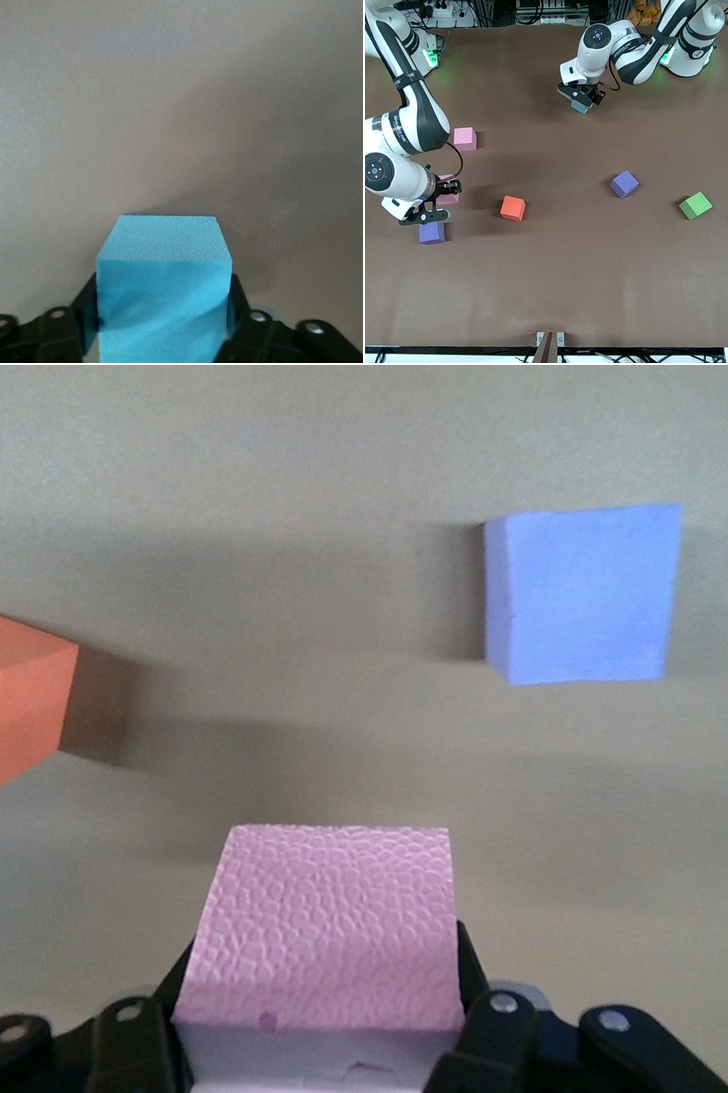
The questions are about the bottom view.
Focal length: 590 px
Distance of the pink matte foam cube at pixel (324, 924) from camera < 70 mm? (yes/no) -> No.
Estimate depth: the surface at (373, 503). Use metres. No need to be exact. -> About 0.26 m.
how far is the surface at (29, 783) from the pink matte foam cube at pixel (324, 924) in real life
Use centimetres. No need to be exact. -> About 25 cm.
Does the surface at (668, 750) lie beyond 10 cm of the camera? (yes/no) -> Yes.
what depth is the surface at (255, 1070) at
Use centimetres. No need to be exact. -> About 11 cm.
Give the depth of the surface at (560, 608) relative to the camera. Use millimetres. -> About 206 mm.
